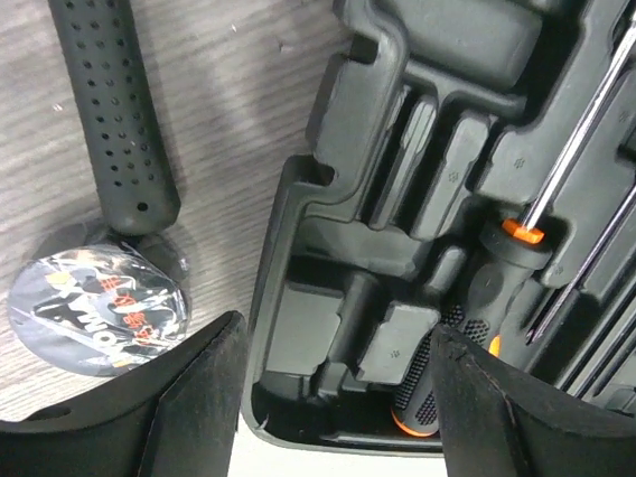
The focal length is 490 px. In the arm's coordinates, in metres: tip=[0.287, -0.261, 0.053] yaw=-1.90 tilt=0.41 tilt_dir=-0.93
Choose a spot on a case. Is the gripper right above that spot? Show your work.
Case: pixel (457, 89)
Where the gripper would land: (326, 301)
Gap right in the image: about 0.040 m
Gap up in the image: about 0.066 m
Image right, in the arm's axes = (cos(yaw), sin(yaw)) = (cos(-1.90), sin(-1.90)) = (-0.323, -0.946)
Image up, in the arm's axes = (-sin(yaw), cos(yaw)) = (0.946, -0.323)
Move = gap right * image right + gap up * image up = 0.040 * (-0.323, -0.946) + 0.066 * (0.946, -0.323) = (0.050, -0.059) m
Goal = tip + move = (0.287, -0.261) + (0.050, -0.059) = (0.337, -0.320) m
Distance to move = sqrt(0.050^2 + (-0.059)^2) = 0.077 m
Lined up (within 0.02 m)? 0.077 >= 0.02, so no
